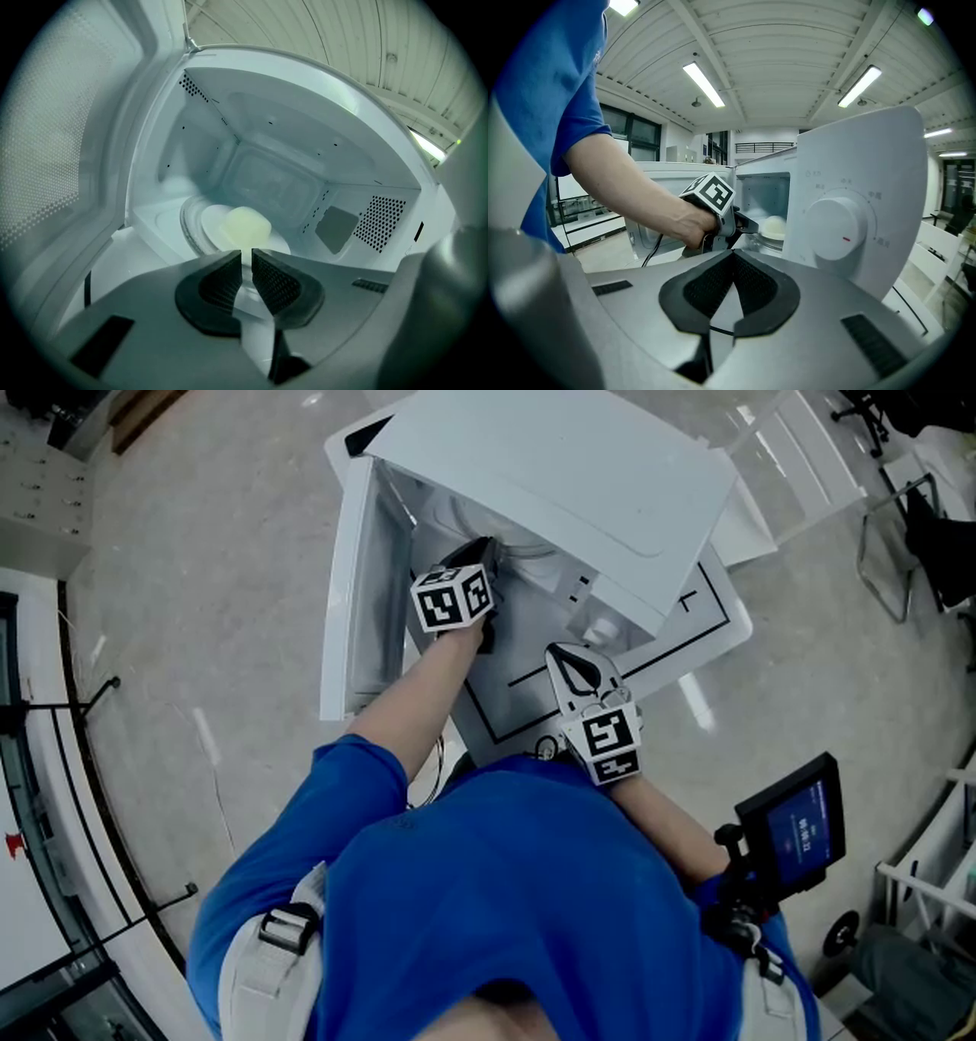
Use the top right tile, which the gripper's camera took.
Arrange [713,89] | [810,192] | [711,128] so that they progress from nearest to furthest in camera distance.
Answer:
[810,192] → [713,89] → [711,128]

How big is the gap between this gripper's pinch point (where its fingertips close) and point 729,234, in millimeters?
94

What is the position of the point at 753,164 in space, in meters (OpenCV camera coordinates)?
(0.045, -0.069, 0.262)

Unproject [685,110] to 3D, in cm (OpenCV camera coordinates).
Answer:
(-137.5, -232.2, 266.5)

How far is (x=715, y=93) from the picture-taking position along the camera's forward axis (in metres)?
1.656

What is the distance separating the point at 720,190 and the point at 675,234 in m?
0.107

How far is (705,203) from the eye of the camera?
181 millimetres

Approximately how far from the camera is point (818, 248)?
0.199 ft

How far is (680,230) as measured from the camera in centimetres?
16.3

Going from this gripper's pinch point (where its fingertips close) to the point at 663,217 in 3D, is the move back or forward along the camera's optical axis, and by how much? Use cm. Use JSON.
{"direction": "forward", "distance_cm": 4.2}

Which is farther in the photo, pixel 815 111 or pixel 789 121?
pixel 789 121

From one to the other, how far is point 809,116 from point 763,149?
3371mm

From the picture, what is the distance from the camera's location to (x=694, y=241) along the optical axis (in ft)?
0.577

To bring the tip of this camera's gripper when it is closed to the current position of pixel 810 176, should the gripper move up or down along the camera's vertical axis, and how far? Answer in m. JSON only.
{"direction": "up", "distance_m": 0.067}

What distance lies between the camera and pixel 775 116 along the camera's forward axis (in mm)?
2932

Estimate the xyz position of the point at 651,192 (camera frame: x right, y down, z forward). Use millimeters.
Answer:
(-114, -2, 139)

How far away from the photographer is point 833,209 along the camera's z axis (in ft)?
0.176

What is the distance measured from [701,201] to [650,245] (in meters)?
0.193

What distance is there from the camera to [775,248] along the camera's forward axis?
9.82 inches

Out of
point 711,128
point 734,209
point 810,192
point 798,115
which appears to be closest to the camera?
point 810,192

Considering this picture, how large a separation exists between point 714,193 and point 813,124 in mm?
4017

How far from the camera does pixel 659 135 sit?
2.769 m

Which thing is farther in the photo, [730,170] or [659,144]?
[659,144]

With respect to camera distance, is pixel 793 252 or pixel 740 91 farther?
pixel 740 91

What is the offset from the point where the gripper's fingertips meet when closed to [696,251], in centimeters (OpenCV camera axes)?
(-6.0, 4.9, 7.9)

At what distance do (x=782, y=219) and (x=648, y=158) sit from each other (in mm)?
3545

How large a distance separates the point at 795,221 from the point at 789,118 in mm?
3901
